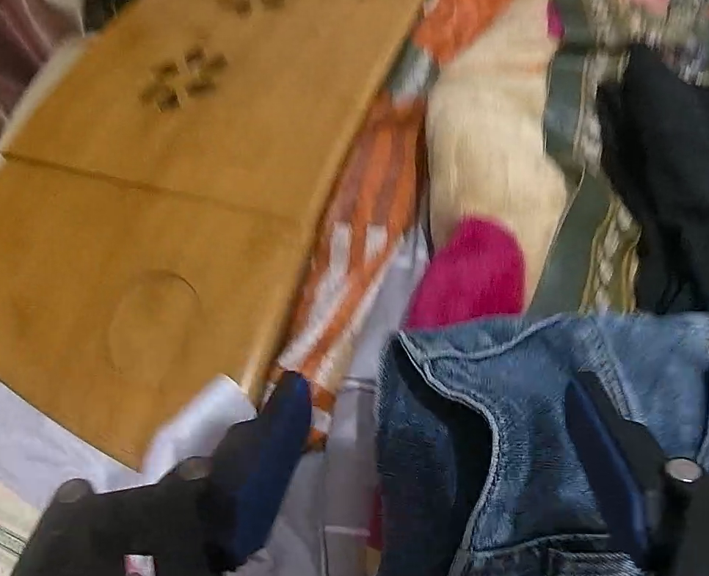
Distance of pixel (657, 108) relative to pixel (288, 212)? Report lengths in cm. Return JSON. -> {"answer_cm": 23.2}
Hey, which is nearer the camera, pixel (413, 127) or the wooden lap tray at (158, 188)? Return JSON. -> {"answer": "wooden lap tray at (158, 188)"}
